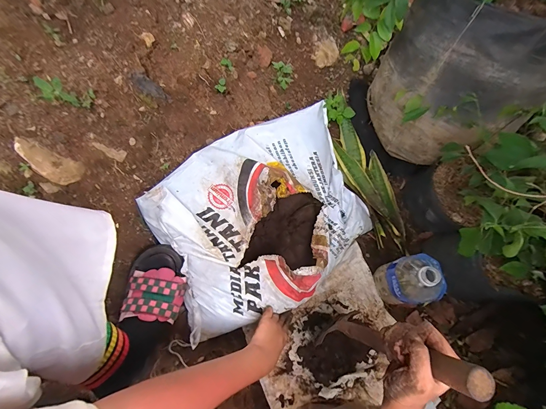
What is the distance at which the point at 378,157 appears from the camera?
0.731 m

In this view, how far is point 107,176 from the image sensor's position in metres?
0.587

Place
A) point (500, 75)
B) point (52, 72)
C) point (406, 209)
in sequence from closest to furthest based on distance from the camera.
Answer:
point (500, 75)
point (52, 72)
point (406, 209)

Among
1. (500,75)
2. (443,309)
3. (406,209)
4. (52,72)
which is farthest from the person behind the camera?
(406,209)

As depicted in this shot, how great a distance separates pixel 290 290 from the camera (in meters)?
0.573

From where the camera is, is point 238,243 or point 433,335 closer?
point 433,335

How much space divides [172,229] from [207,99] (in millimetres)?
282

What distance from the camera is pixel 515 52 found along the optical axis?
42.7 cm

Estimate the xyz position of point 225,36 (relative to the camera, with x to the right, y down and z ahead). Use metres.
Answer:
(-0.104, -0.367, 0.613)

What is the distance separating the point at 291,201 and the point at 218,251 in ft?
0.623

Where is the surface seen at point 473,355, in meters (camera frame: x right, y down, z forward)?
(0.407, 0.308, 0.569)

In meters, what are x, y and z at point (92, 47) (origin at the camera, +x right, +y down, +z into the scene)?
(-0.354, -0.307, 0.548)

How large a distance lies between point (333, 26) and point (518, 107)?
1.631 ft

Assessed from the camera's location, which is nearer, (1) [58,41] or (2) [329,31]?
(1) [58,41]

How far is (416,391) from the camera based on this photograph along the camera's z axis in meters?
0.273

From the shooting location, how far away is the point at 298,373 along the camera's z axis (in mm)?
573

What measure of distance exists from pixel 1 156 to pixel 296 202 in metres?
0.582

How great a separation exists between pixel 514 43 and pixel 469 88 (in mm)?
79

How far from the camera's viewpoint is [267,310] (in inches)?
21.86

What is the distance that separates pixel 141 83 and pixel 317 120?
0.379 meters

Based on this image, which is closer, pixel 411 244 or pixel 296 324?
pixel 296 324

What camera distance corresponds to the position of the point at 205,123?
607 mm

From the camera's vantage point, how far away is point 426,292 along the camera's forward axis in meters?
0.482
